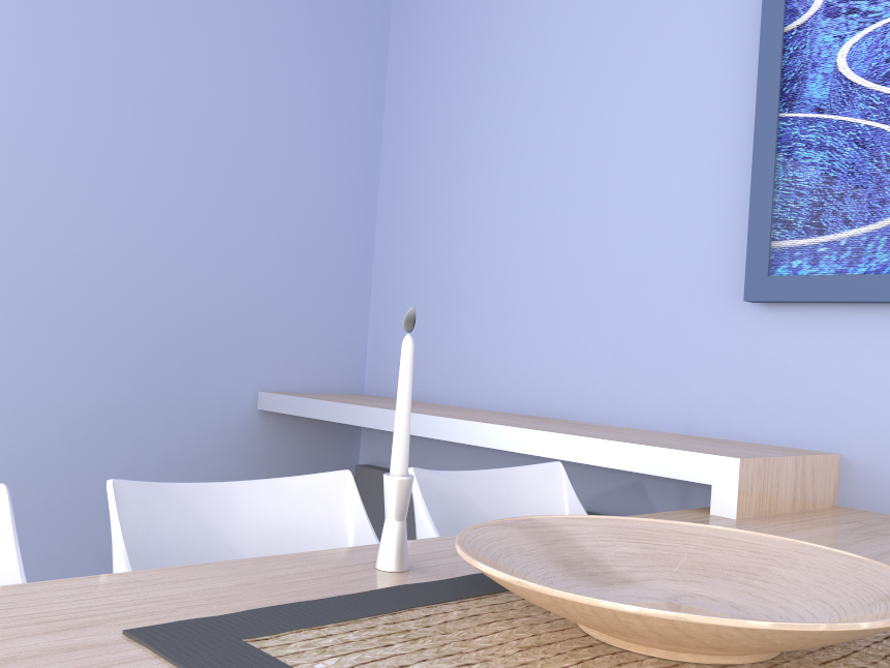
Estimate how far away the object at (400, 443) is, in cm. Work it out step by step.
Edge pixels: (407, 313), (392, 571)
Physical span ≈ 34.3 cm
Span in pixels = √((407 − 392)² + (571 − 313)²) = 258 px
Focal length ≈ 920 px
Depth = focal length × physical span / span in pixels = 920 × 34.3 / 258 = 122.3 cm
